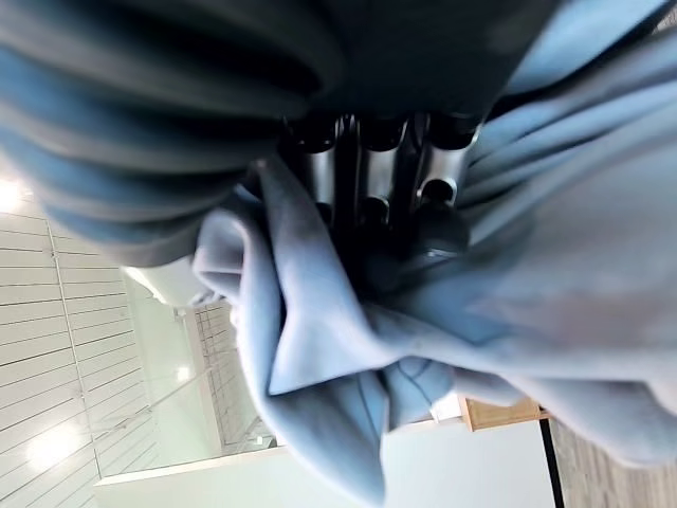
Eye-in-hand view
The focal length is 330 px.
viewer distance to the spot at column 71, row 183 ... 0.129 meters
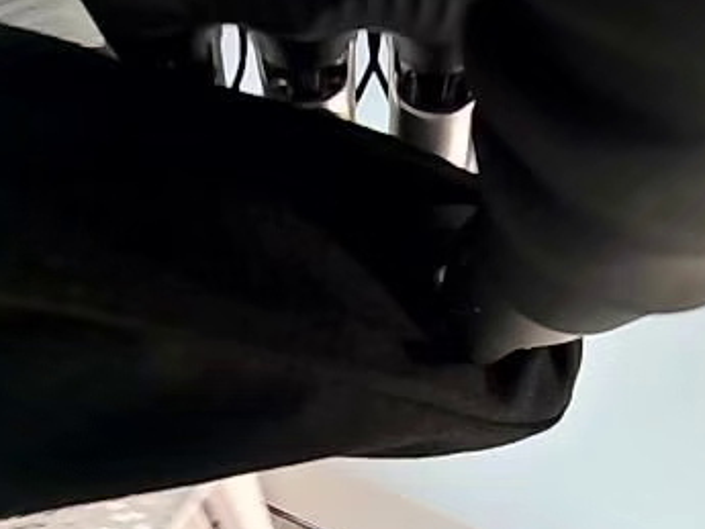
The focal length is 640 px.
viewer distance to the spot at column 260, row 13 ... 0.120 meters
